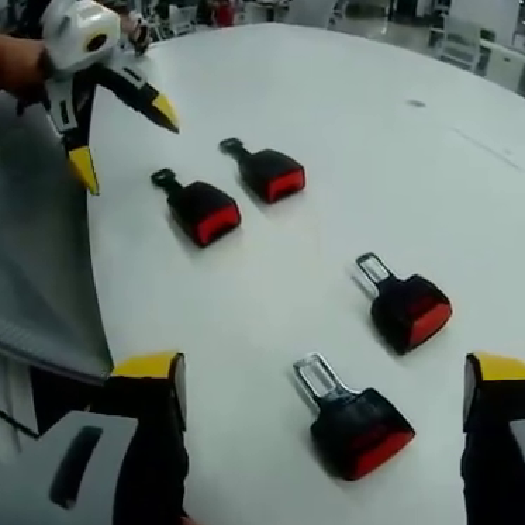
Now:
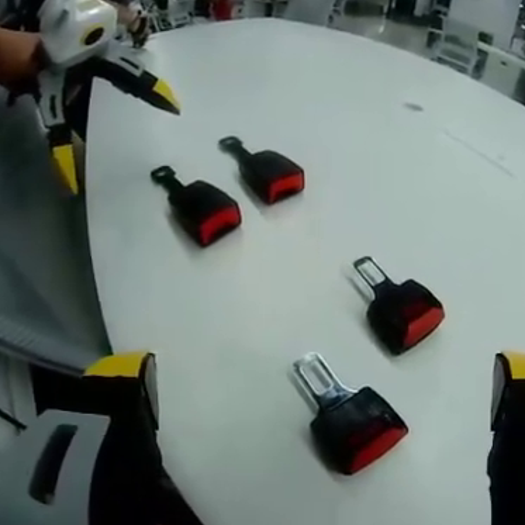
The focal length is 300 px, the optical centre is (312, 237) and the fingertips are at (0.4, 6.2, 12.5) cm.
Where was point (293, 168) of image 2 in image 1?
[293, 165]
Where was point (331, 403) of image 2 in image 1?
[333, 405]
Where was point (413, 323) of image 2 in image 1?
[419, 320]
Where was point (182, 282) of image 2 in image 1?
[182, 282]
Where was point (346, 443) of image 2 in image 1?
[349, 448]
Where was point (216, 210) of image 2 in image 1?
[214, 210]
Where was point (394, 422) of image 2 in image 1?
[400, 426]
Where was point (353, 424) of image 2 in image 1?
[356, 427]
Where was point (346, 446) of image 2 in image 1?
[349, 451]
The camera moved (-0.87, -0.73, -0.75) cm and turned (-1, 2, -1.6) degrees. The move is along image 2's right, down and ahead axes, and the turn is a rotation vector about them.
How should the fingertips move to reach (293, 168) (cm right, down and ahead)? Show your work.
Match in image 1: (293, 165)
Lens distortion: small
Without the rotation = (293, 165) rotated by (1, -2, 1.6) degrees = (284, 159)
Parallax in x = 284 − 293 = -9 px, too small to triangulate
Estimated depth ≈ 33.7 cm
Right of the camera ≈ -2.1 cm
Down from the camera ≈ -7.9 cm
Offset = (right, down, depth) − fingertips = (-2.1, -7.9, 33.7) − (0.4, 6.2, 12.5) = (-2.5, -14.1, 21.2) cm
Between the fingers? no
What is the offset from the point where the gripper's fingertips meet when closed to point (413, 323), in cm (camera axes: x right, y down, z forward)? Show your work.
Match in image 1: (419, 320)
Lens distortion: small
Without the rotation = (419, 320) rotated by (1, -2, 1.6) degrees = (405, 316)
Parallax in x = 405 − 413 = -8 px, too small to triangulate
Estimated depth ≈ 21.6 cm
Right of the camera ≈ 7.8 cm
Down from the camera ≈ 6.6 cm
Offset = (right, down, depth) − fingertips = (7.8, 6.6, 21.6) − (0.4, 6.2, 12.5) = (7.4, 0.4, 9.1) cm
Between the fingers? no
